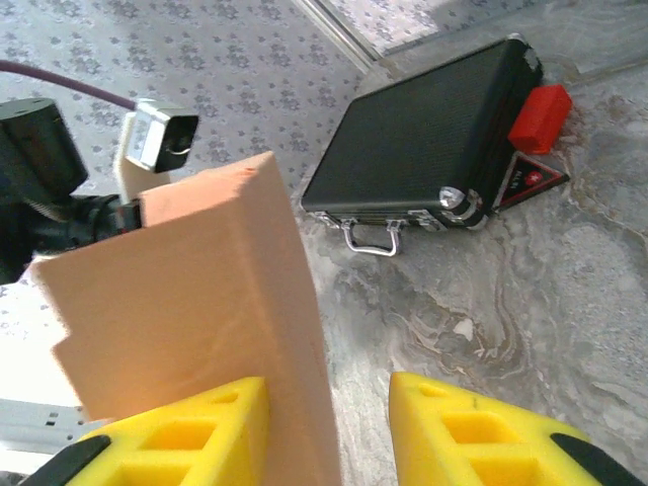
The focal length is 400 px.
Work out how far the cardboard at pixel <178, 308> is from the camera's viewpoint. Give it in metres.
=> Depth: 0.083 metres.
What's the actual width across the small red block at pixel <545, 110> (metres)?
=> 0.040 metres
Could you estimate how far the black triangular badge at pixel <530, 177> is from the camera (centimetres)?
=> Roughly 37.2 centimetres.
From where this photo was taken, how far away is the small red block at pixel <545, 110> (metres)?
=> Close to 0.369 metres.
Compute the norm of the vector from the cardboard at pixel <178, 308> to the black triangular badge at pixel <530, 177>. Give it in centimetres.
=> About 37.4 centimetres apart.
